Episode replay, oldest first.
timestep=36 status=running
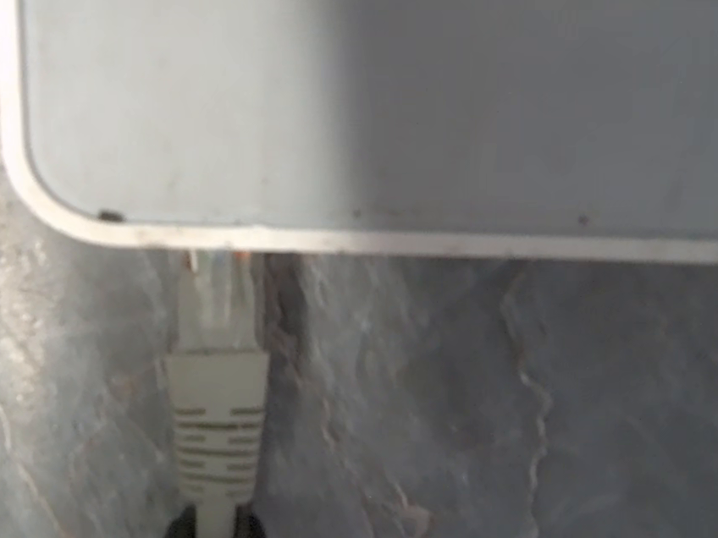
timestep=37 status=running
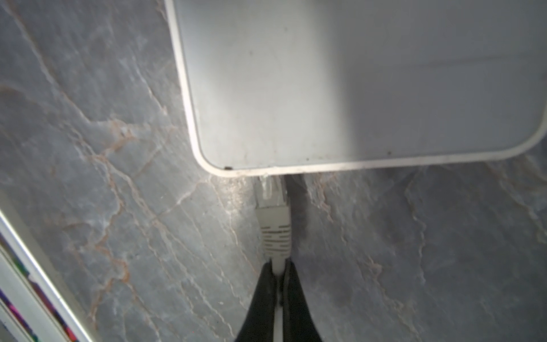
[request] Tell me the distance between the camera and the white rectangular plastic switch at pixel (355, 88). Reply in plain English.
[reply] About 7.0 cm.
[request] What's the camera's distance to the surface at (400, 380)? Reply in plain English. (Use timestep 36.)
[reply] Looks like 9.6 cm.
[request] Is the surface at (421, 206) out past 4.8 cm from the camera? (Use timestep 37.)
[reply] yes
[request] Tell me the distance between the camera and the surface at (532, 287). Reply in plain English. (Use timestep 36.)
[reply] 9.7 cm.
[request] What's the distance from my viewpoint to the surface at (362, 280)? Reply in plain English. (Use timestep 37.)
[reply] Roughly 9.5 cm.
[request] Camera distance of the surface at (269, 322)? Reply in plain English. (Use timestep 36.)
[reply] I'd say 8.8 cm.
